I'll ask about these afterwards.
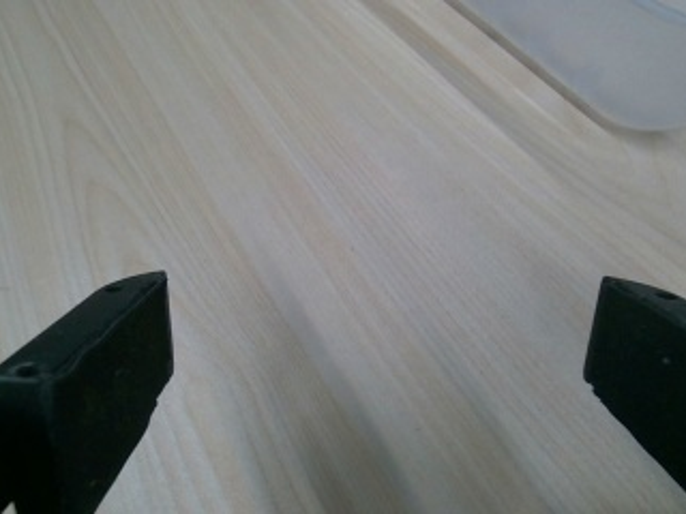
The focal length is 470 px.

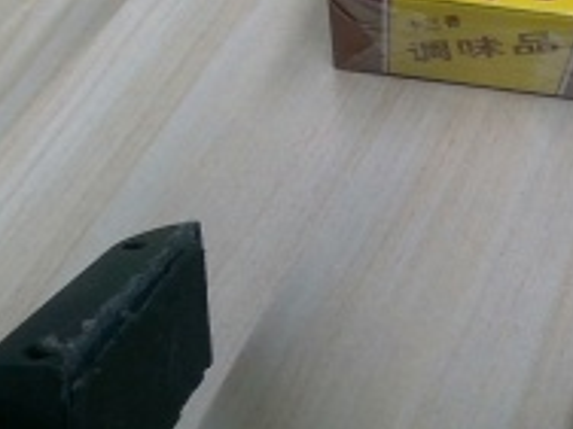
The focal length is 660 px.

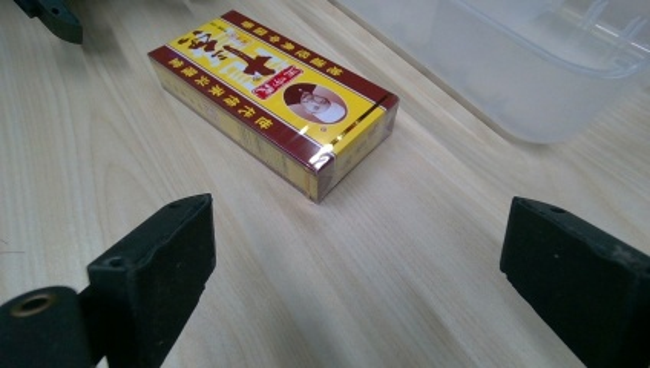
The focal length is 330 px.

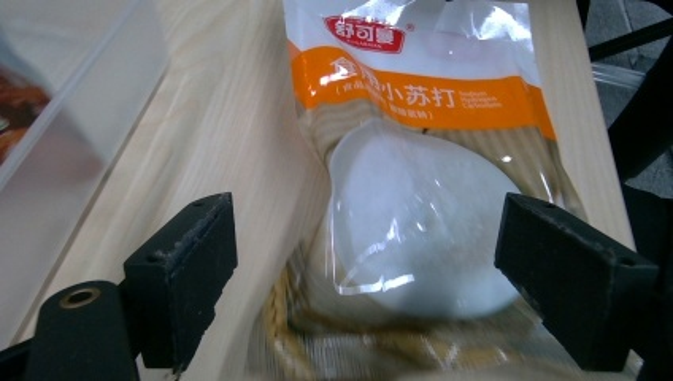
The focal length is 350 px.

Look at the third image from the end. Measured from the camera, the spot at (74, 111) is 14.4cm away.
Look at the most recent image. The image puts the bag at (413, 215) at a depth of 13.0cm.
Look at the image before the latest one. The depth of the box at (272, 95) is 15.3cm.
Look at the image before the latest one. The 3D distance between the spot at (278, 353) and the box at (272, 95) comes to 10.7cm.
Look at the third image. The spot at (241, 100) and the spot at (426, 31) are 10.5cm apart.
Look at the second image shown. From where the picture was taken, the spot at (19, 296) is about 12.7cm away.
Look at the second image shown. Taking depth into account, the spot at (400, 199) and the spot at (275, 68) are 4.1cm apart.
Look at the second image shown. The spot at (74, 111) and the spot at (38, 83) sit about 1.1cm from each other.
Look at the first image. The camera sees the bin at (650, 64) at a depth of 14.3cm.
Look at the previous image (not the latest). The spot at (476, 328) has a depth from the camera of 12.1cm.
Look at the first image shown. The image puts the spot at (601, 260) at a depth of 15.2cm.
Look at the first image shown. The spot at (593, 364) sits 9.4cm from the camera.
